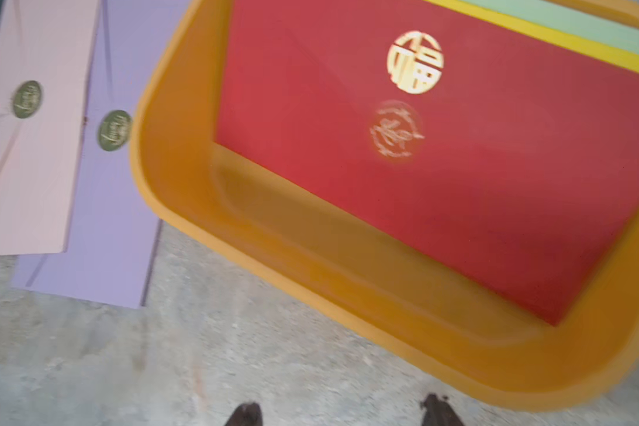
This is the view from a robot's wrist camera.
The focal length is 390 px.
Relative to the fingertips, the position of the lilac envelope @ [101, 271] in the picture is higher.
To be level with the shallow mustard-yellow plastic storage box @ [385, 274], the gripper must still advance 12.0 centimetres.
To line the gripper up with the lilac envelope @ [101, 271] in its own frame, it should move 16.3 centimetres to the left and 7.4 centimetres down.
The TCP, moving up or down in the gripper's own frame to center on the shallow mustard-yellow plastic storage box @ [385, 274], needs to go 5.1 centimetres down.
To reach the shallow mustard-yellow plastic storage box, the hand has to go right.
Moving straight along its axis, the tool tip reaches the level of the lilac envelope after 15.2 centimetres.
